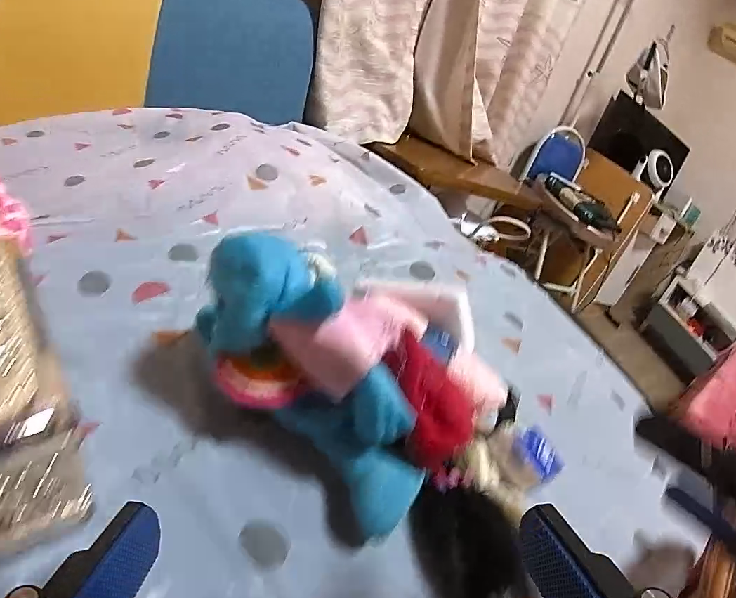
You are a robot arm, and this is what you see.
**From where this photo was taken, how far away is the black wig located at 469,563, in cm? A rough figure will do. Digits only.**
22

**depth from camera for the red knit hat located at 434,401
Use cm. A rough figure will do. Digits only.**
25

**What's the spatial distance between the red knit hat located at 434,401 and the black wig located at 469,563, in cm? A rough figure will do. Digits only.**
10

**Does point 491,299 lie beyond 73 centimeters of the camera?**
No

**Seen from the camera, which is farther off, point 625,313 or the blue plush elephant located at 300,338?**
point 625,313

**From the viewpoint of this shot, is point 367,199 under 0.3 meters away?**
No

